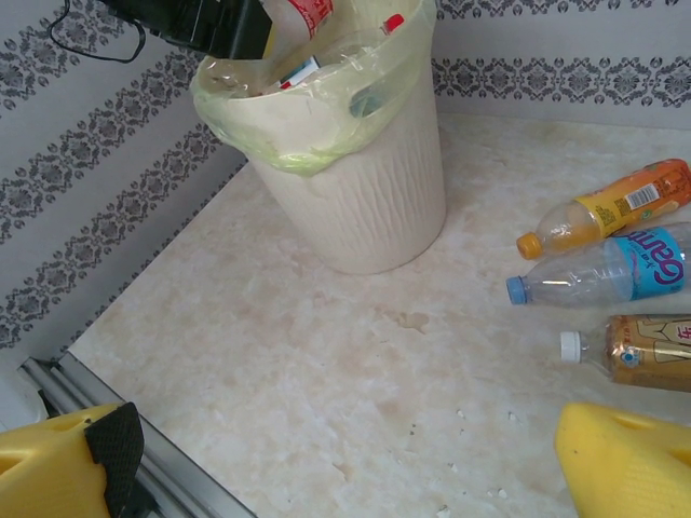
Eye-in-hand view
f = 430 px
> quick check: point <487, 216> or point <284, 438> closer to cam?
Point <284, 438>
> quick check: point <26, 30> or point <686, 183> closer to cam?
Point <686, 183>
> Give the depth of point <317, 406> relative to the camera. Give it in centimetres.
50.3 cm
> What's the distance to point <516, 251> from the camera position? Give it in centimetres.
55.1 cm
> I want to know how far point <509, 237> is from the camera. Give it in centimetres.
56.9 cm
